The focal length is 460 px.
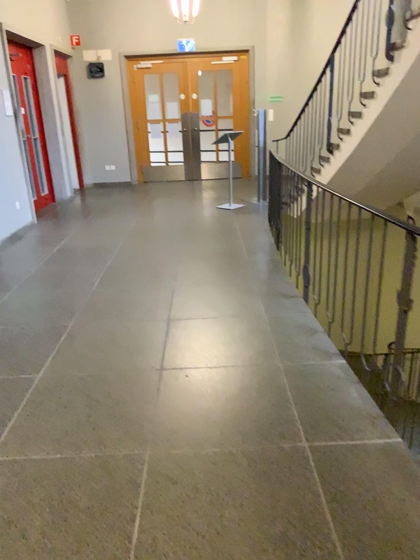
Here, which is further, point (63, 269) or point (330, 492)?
point (63, 269)

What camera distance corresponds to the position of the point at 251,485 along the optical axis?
1.82 meters

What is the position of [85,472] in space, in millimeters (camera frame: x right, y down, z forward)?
(-509, 817, 1910)

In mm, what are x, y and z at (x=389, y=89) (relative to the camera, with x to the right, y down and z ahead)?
(1418, -1448, 3654)

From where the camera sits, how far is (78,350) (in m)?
2.94

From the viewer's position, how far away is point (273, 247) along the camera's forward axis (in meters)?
4.93

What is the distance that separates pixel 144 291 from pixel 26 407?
1637 mm

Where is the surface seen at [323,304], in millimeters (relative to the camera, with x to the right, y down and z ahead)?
(774, 204, 3135)

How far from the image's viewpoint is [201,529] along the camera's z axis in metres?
1.64

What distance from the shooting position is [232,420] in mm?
2211

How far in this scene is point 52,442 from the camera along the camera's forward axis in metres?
2.10

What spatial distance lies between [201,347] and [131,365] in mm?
451

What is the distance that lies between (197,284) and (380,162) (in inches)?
89.7

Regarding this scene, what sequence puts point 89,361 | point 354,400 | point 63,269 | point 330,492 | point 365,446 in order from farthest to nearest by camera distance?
1. point 63,269
2. point 89,361
3. point 354,400
4. point 365,446
5. point 330,492

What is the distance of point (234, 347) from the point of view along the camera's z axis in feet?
9.50

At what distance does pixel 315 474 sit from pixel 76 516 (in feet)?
3.04

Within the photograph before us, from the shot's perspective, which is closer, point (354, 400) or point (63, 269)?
point (354, 400)

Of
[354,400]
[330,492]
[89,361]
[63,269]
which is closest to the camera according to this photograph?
[330,492]

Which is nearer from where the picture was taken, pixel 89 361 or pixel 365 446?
pixel 365 446

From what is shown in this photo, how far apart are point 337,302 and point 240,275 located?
1396 millimetres

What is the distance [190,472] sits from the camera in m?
1.89

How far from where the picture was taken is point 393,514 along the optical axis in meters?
1.67

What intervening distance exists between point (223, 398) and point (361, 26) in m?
3.62
